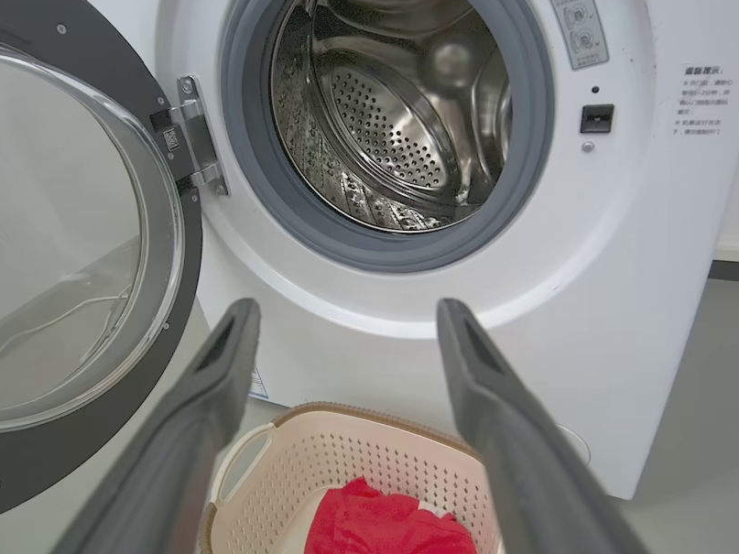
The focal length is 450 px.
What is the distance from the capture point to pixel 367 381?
63.3 centimetres

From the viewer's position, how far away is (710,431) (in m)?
0.67

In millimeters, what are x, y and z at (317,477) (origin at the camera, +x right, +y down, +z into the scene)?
(-74, 282, 626)

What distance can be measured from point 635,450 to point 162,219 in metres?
0.60

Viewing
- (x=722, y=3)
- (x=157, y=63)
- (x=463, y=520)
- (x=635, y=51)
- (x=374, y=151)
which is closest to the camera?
(x=722, y=3)

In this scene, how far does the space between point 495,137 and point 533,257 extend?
37.8 centimetres

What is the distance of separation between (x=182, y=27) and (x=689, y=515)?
833 mm

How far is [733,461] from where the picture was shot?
0.63 m

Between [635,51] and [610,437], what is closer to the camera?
[635,51]

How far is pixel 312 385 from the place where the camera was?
689 mm

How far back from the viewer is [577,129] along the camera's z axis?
1.266ft

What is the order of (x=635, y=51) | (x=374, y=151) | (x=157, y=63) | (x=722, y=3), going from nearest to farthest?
1. (x=722, y=3)
2. (x=635, y=51)
3. (x=157, y=63)
4. (x=374, y=151)

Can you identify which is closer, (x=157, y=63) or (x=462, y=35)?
(x=157, y=63)

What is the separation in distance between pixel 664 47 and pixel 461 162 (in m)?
0.51

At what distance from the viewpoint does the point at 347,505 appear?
553mm

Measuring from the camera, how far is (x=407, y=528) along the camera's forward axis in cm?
50.9

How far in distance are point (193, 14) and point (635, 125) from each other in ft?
1.41

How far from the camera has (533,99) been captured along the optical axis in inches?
15.18

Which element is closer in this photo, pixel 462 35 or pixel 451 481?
pixel 451 481

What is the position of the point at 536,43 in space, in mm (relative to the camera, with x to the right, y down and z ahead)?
(129, -182, 364)

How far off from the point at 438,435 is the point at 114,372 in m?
0.38

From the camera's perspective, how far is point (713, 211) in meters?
0.36

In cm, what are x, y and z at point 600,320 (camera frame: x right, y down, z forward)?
(22.1, 4.2, 44.8)
